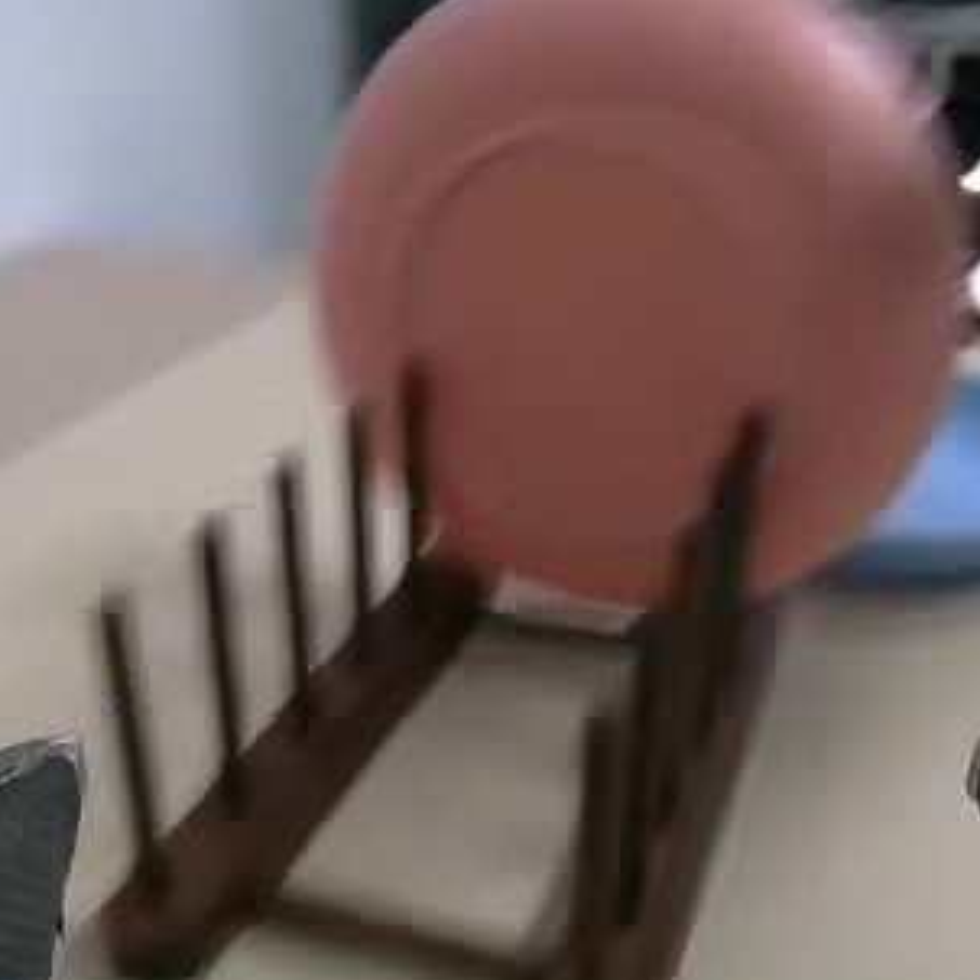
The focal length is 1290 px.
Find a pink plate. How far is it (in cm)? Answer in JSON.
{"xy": [640, 196], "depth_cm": 31.2}
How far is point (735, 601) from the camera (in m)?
0.341
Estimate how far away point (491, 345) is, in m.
0.347
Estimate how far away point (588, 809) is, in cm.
23.6
